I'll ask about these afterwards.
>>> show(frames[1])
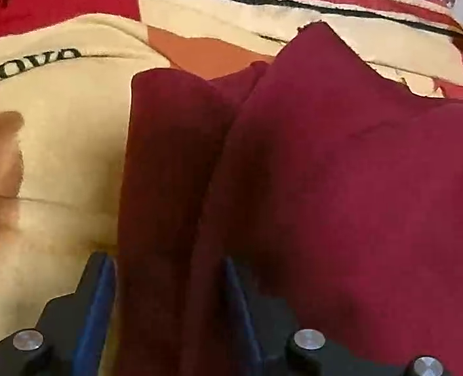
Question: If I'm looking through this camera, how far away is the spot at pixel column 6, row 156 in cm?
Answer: 14.5

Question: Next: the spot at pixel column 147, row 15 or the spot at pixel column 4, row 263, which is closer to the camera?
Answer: spot at pixel column 4, row 263

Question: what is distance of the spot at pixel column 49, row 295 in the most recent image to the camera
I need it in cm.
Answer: 12.4

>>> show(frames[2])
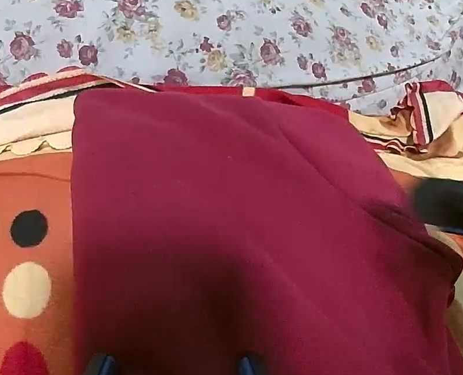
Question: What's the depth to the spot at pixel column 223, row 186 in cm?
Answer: 16.2

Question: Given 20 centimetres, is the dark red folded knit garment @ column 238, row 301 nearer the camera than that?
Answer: yes

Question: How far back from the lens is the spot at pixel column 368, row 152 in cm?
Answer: 21.9

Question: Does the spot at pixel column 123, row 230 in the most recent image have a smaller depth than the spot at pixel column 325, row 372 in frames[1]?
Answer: no

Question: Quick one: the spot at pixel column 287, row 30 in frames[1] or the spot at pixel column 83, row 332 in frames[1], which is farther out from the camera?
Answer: spot at pixel column 287, row 30 in frames[1]

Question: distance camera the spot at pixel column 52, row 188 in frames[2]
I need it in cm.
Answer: 23.1

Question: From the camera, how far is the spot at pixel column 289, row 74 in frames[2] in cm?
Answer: 39.8

